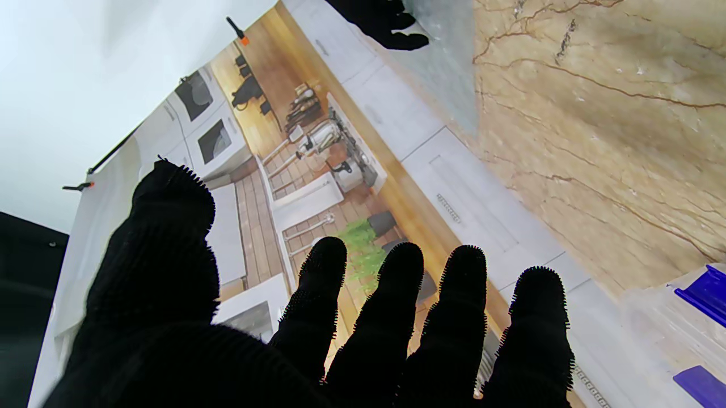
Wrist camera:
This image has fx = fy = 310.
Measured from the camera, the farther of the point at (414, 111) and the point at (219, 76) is the point at (219, 76).
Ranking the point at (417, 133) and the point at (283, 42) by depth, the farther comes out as the point at (283, 42).
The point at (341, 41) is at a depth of 94 cm.
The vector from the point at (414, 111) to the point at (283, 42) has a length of 59 cm.
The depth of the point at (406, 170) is 70 cm.
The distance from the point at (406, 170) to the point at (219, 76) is 85 cm.
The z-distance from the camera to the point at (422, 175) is 67 cm.
